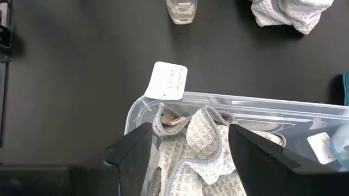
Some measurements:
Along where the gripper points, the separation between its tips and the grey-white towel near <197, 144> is 0.029 m.
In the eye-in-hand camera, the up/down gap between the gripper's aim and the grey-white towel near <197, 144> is 0.032 m down.
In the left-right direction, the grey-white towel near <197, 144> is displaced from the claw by 0.007 m right.
